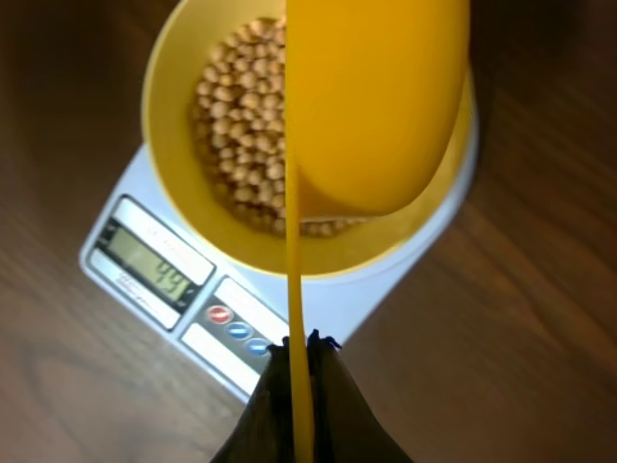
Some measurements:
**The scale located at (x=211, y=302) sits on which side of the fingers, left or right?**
Left.

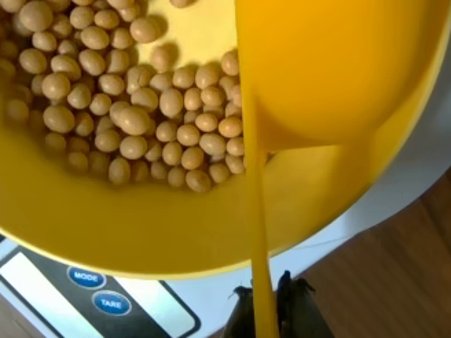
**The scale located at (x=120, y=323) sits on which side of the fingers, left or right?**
Left.

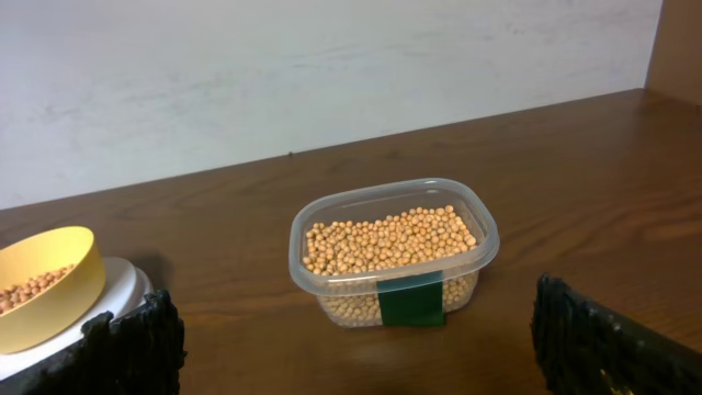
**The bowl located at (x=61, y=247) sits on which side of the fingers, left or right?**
Left.

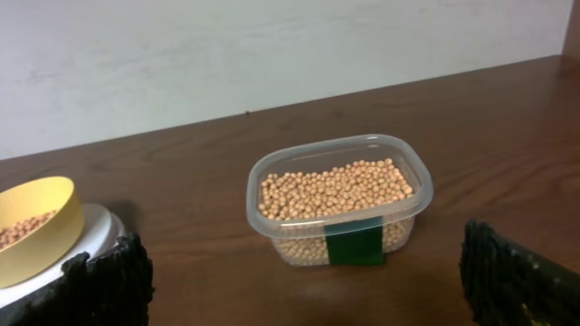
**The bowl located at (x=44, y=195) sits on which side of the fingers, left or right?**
Left.

